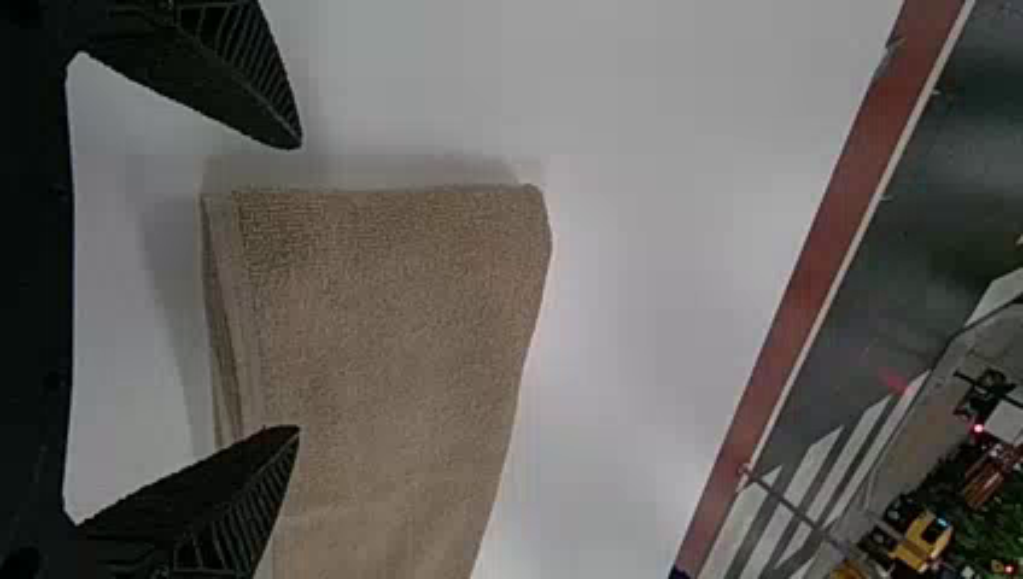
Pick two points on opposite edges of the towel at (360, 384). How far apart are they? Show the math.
Physical size ~ 16.5 cm
Edge pixels: (212, 387), (519, 381)
Size in the image = sqrt((519 - 212)**2 + (387 - 381)**2) = 307 px
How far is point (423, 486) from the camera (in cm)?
32.1
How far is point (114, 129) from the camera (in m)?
0.180
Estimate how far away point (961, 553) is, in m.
7.511
